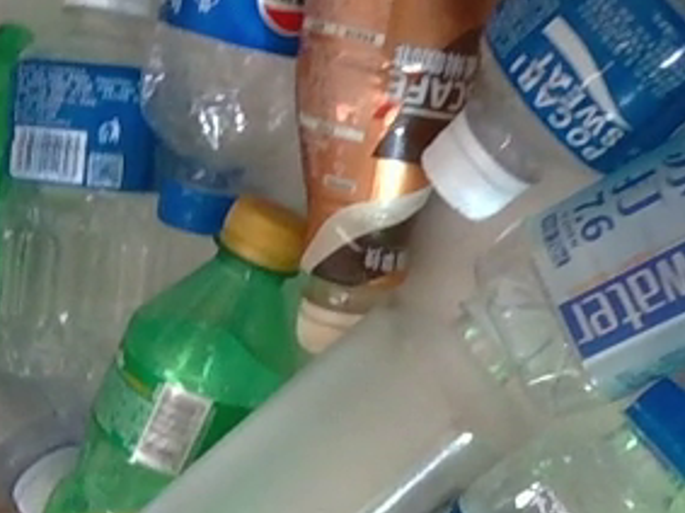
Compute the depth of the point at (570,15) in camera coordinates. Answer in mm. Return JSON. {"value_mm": 242}
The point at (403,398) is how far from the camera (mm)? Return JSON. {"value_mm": 286}
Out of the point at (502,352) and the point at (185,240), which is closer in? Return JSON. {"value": "point at (502,352)"}
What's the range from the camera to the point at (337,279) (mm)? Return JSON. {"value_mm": 323}
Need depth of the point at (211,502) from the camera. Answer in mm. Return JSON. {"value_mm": 298}
